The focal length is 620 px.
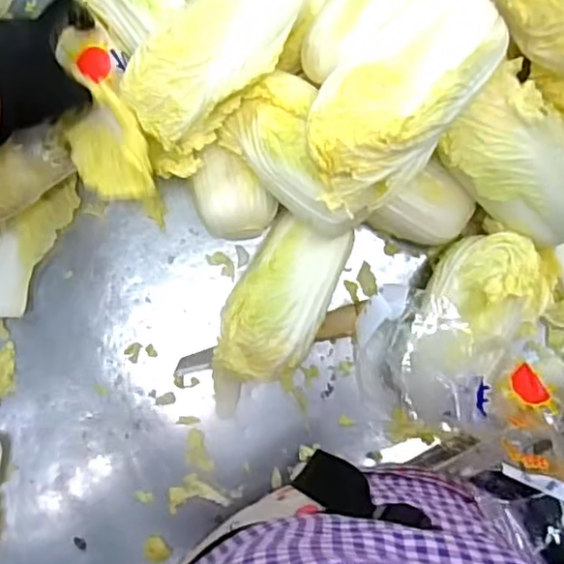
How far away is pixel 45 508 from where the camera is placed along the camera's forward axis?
532mm

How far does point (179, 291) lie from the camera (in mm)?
547

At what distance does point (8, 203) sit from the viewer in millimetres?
435

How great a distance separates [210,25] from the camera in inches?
16.89

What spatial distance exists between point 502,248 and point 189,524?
1.086ft

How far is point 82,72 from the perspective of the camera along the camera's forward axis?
1.501ft

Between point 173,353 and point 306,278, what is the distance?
5.76 inches

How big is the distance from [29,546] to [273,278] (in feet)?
1.02

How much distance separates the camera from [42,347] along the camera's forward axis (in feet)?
1.76

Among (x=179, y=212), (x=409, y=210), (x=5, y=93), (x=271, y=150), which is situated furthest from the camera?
(x=179, y=212)

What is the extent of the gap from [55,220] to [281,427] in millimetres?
264

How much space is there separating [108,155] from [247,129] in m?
0.11

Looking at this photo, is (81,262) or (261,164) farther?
(81,262)

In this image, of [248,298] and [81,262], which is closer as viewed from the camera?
[248,298]

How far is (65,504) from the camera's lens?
0.53m

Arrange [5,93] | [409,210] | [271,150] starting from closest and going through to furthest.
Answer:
1. [5,93]
2. [271,150]
3. [409,210]

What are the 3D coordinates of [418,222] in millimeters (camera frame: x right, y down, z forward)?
(104, -47, 494)

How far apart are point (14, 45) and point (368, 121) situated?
0.791ft

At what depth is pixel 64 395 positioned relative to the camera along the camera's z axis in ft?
1.76

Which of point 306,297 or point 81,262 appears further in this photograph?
point 81,262

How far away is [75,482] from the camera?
0.54 m

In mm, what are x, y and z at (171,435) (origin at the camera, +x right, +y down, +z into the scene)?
(-96, 130, 538)

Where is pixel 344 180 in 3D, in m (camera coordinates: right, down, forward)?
(0.040, -0.067, 0.407)
